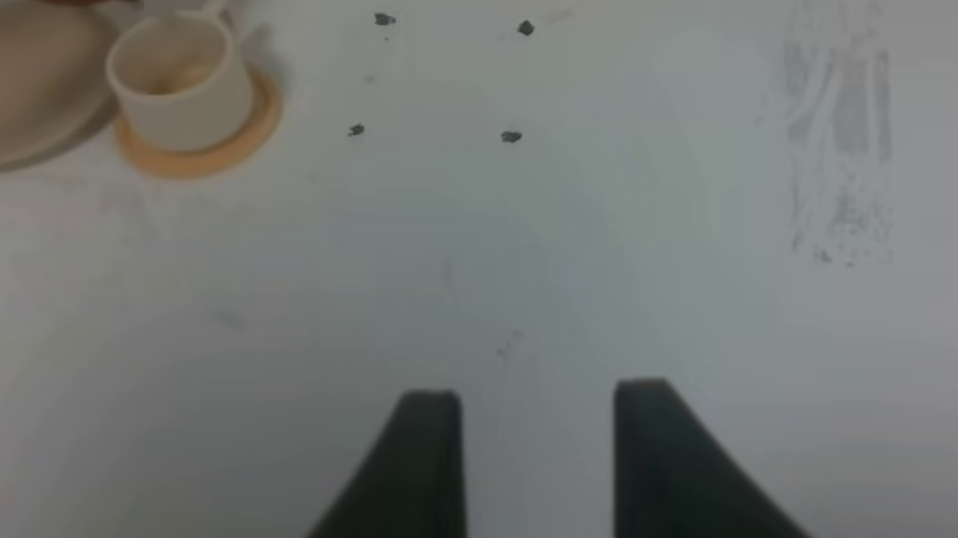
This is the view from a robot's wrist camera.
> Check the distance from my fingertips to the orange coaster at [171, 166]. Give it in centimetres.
It's 32.2 cm.
